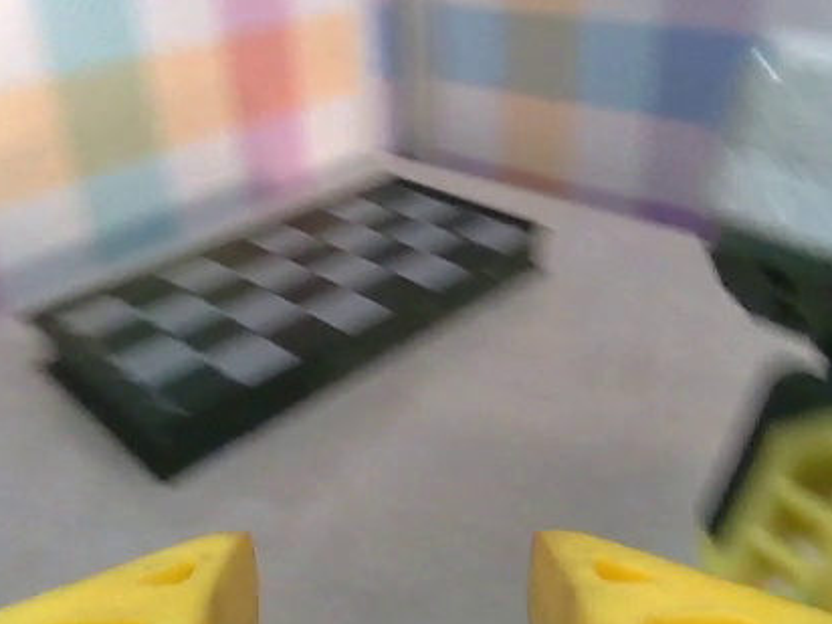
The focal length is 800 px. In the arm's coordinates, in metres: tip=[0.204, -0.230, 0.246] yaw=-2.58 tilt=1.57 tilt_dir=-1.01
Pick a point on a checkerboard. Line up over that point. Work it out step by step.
Checkerboard: at (287, 318)
Going straight down, the gripper lands: below the image
Gap right in the image: about -0.072 m
Gap up in the image: about 0.396 m
Image right, in the arm's axes = (cos(yaw), sin(yaw)) = (cos(-2.58), sin(-2.58)) = (-0.846, -0.533)
Image up, in the arm's axes = (-sin(yaw), cos(yaw)) = (0.533, -0.846)
Move = gap right * image right + gap up * image up = -0.072 * (-0.846, -0.533) + 0.396 * (0.533, -0.846) = (0.272, -0.297) m
Target = tip + move = (0.204, -0.230) + (0.272, -0.297) = (0.476, -0.527) m
Distance to move = sqrt(0.272^2 + (-0.297)^2) = 0.403 m
Lined up before moving (within 0.02 m)? 0.403 >= 0.02, so no
